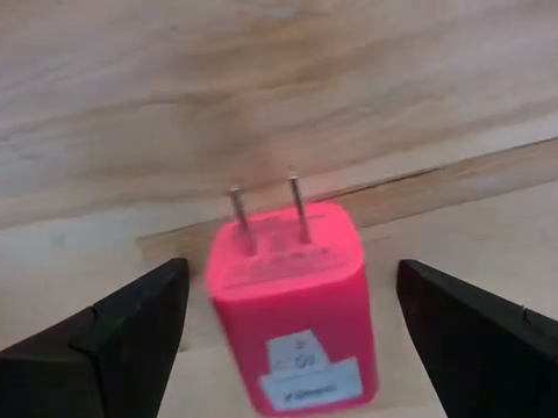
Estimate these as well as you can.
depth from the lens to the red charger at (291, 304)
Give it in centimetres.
7.4 cm.
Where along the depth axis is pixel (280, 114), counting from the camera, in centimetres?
9.1 cm.
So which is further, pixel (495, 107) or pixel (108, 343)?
Pixel (495, 107).
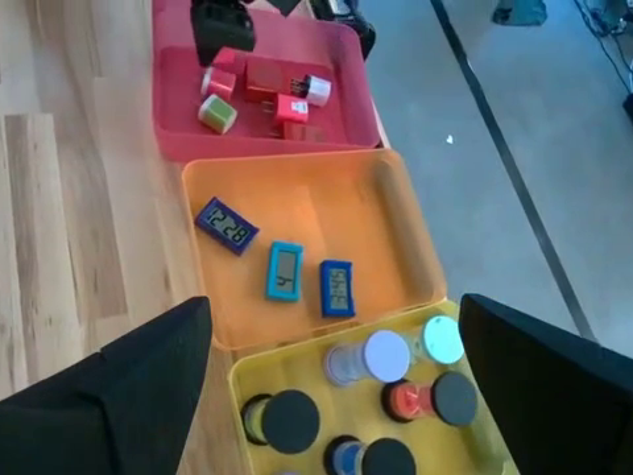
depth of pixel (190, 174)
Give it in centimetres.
42.1 cm.
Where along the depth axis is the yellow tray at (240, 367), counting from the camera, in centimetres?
37.6 cm.
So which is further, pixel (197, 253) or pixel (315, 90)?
Pixel (315, 90).
